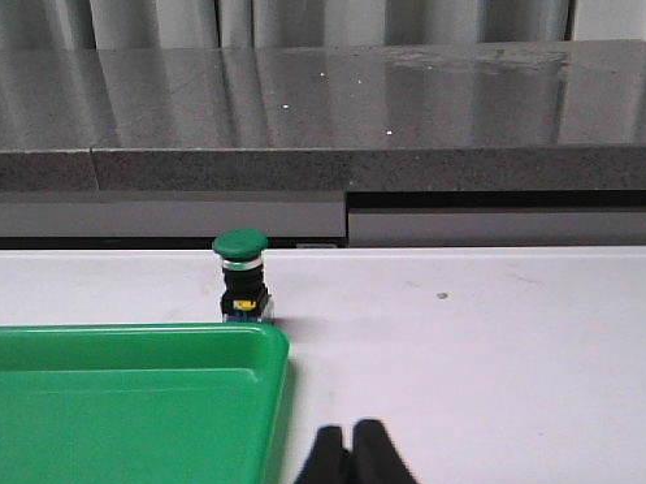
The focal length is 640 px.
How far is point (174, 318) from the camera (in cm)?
50.0
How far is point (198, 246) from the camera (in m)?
0.618
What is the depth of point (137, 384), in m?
0.427
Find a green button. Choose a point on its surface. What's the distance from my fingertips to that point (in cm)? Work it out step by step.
Where the fingertips would meet: pixel (361, 473), depth ≈ 11.7 cm
Green button: pixel (238, 243), depth ≈ 43.7 cm
Forward = object depth - fingertip depth = 43.7 - 11.7 = 32.0 cm
Right of the fingertips ≈ -7.6 cm
Down from the fingertips ≈ -6.8 cm
Total distance = sqrt(forward^2 + right^2 + down^2) = sqrt(32.0^2 + (-7.6)^2 + (-6.8)^2) = 33.6 cm
